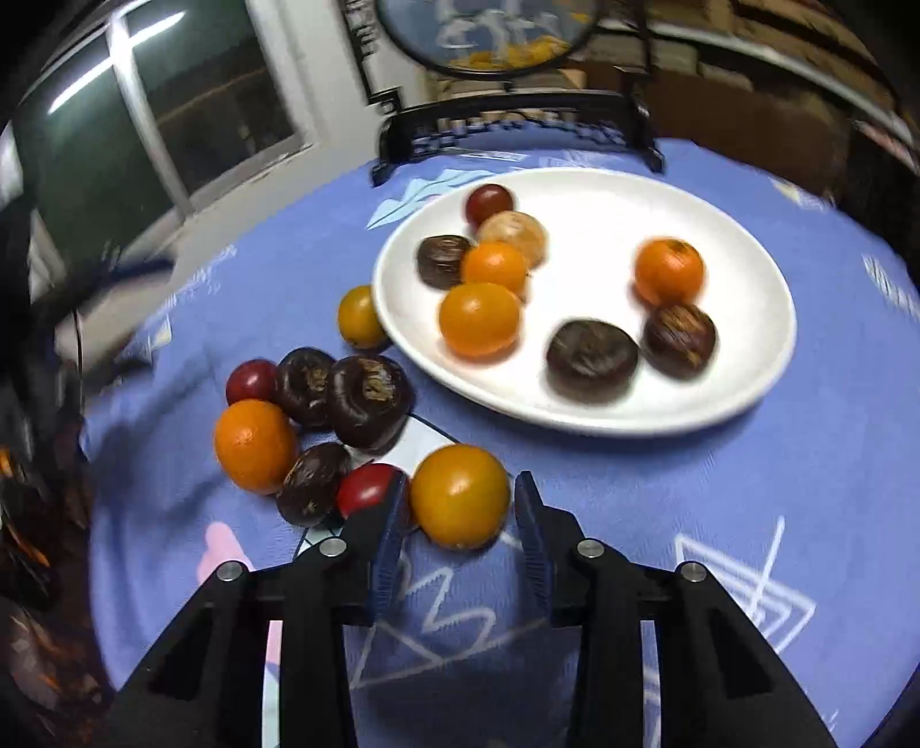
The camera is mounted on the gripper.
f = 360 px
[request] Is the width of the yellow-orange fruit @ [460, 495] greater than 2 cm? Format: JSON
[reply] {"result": true}
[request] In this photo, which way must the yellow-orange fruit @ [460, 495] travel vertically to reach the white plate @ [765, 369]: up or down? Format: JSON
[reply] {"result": "up"}
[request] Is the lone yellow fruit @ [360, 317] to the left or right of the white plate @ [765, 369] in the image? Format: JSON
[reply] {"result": "left"}
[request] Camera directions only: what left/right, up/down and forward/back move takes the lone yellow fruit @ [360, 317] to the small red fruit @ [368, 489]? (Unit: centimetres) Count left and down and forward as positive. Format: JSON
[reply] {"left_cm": -2.2, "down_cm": 7.7, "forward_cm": -6.3}
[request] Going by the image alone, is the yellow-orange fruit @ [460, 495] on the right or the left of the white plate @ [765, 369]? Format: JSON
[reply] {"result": "left"}
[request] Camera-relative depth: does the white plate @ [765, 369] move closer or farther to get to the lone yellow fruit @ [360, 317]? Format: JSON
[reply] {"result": "farther"}
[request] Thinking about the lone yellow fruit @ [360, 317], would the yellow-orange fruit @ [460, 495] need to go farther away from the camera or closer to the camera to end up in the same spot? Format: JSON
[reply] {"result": "farther"}
